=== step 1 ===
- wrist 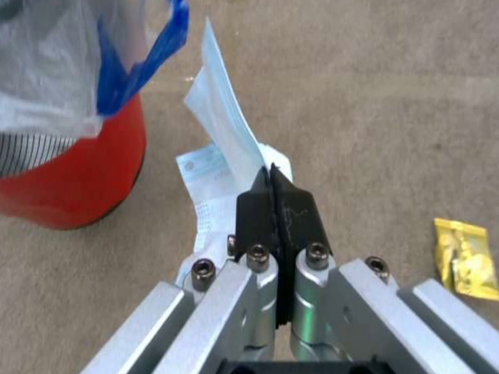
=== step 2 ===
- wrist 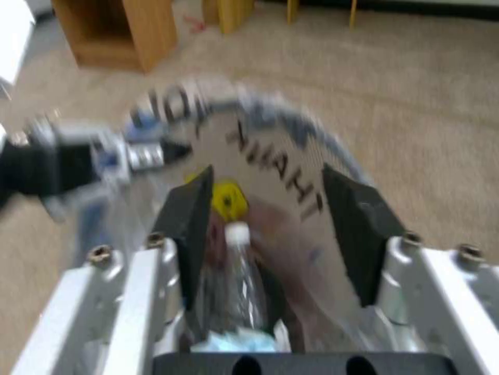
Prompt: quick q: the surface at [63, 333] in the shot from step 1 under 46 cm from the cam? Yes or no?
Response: yes

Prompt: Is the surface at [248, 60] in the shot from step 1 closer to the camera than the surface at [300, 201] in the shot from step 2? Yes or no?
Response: no

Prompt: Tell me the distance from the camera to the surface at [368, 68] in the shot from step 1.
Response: 48.2 cm

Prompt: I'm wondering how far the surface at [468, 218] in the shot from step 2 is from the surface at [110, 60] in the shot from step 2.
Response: 138.0 cm

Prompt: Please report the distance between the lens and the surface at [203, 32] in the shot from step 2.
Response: 140.9 cm

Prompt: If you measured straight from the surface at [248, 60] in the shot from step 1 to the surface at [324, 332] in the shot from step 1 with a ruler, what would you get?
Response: 47.3 cm

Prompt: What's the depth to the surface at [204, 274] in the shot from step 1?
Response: 8.7 cm

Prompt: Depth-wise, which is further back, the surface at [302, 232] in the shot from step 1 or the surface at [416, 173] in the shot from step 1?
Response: the surface at [416, 173] in the shot from step 1

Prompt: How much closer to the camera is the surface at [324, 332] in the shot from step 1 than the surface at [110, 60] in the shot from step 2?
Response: 106.8 cm

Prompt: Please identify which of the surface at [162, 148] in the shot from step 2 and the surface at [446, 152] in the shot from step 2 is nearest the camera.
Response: the surface at [162, 148] in the shot from step 2

